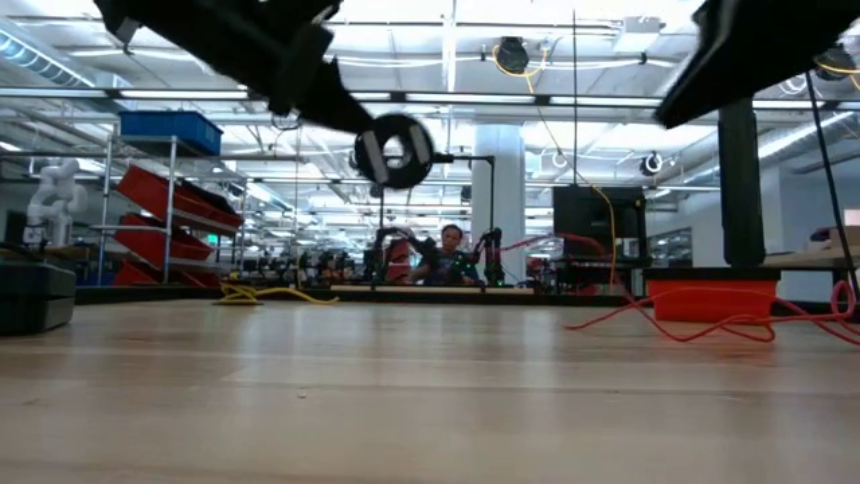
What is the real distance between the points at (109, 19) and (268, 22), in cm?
10.7
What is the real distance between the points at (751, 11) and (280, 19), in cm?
30.7
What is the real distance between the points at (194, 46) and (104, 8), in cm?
6.0
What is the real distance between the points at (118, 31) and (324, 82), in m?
0.147
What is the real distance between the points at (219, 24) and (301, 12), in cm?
6.1
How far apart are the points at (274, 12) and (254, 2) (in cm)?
1.7
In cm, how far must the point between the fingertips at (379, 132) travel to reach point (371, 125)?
1.2
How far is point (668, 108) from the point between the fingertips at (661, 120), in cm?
2.1
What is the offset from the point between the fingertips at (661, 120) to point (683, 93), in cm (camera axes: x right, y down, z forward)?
-0.1, -0.9, -2.8
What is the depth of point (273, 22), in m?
0.335
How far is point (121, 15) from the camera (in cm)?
31.3
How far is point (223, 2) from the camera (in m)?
0.326
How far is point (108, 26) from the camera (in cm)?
31.2
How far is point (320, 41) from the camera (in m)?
0.290
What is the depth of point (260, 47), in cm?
33.6
